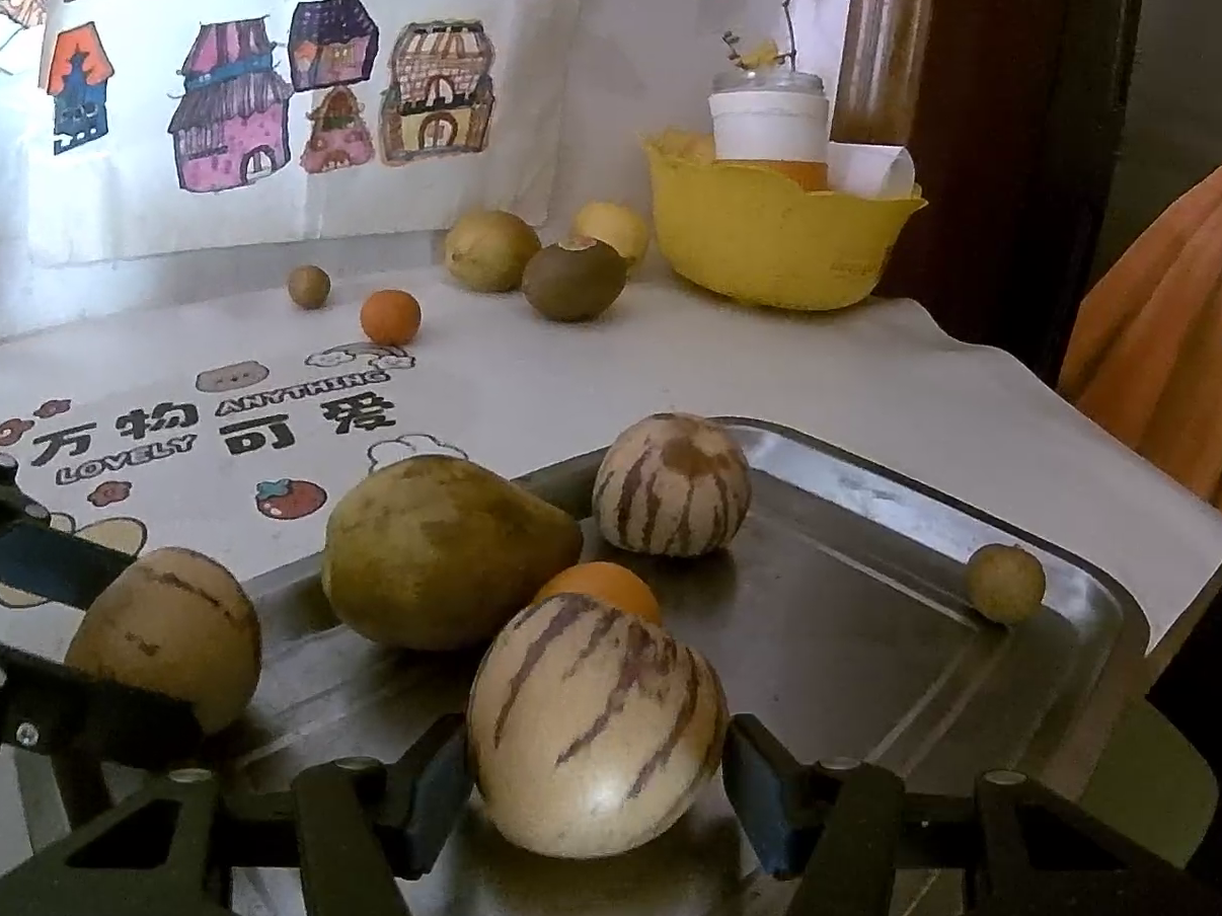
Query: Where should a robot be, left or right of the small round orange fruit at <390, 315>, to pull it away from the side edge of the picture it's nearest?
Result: right
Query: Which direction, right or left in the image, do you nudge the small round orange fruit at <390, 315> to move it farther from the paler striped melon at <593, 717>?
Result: left
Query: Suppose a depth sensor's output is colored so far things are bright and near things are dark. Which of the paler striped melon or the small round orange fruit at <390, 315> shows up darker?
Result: the paler striped melon
